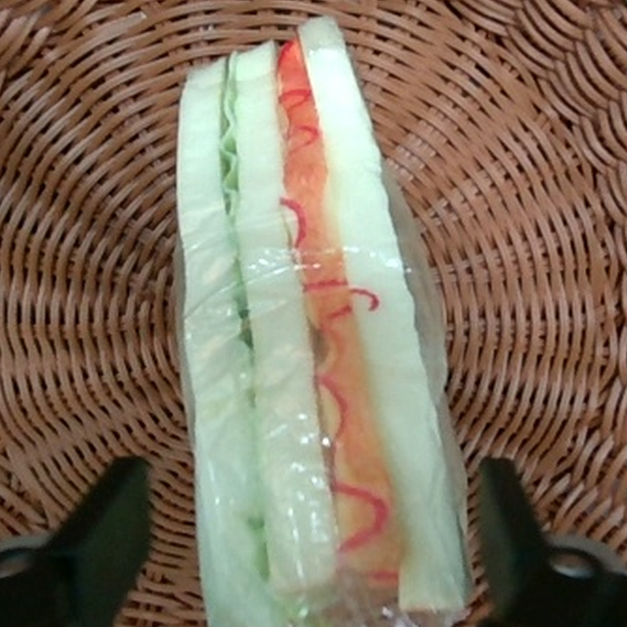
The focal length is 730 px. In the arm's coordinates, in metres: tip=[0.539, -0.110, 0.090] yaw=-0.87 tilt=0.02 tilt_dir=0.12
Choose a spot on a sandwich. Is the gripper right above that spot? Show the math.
Sandwich: pixel (318, 391)
Going straight down, the gripper lands at: (319, 483)
Offset right in the image: about 0.002 m
Offset up in the image: about 0.029 m
Image right, in the arm's axes = (cos(yaw), sin(yaw)) = (cos(-0.87), sin(-0.87)) = (0.645, -0.764)
Image up, in the arm's axes = (-sin(yaw), cos(yaw)) = (0.764, 0.645)
Move = offset right * image right + offset up * image up = 0.002 * (0.645, -0.764) + 0.029 * (0.764, 0.645) = (0.023, 0.017) m
New position = tip + move = (0.539, -0.110) + (0.023, 0.017) = (0.562, -0.093) m
Length of the move = sqrt(0.023^2 + 0.017^2) = 0.029 m
Lined up (within 0.02 m)? 0.029 >= 0.02, so no
